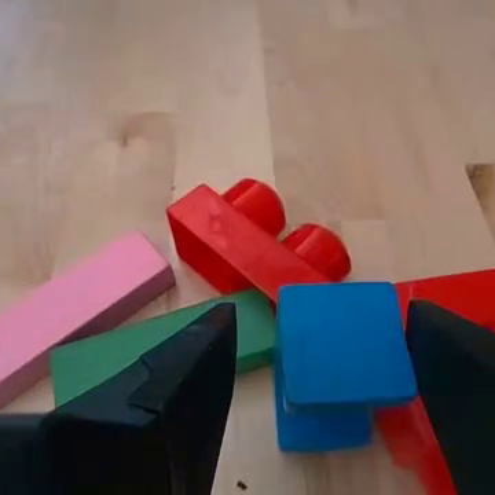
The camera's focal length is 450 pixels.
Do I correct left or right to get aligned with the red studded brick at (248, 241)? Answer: Left.
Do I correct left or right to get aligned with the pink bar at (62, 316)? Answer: Left.
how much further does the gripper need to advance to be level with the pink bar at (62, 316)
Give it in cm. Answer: Roughly 4.1 cm.
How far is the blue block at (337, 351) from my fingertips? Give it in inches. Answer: Roughly 0.3 in.
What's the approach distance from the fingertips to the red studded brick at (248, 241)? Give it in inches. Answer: Roughly 1.9 in.
